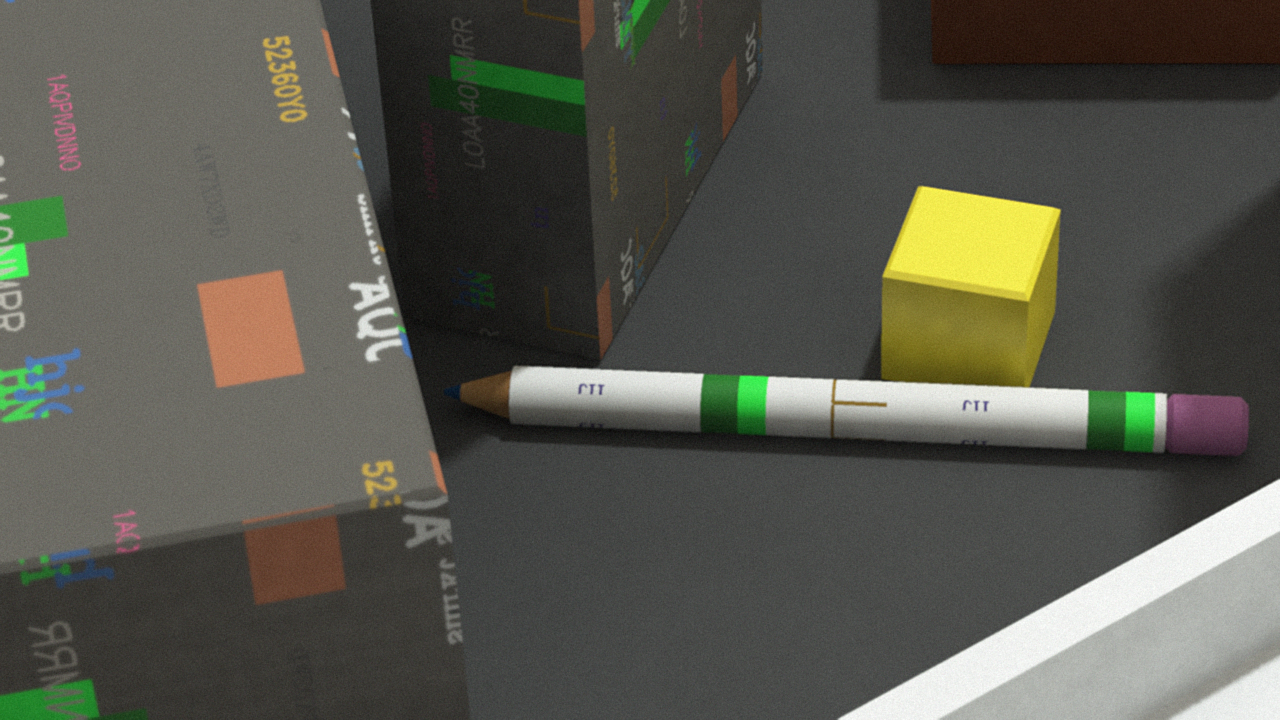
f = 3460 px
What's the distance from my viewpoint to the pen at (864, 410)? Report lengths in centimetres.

47.8 centimetres

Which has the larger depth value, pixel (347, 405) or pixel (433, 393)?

pixel (433, 393)

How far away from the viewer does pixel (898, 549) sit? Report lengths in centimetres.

46.7 centimetres

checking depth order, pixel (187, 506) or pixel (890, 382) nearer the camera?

pixel (187, 506)

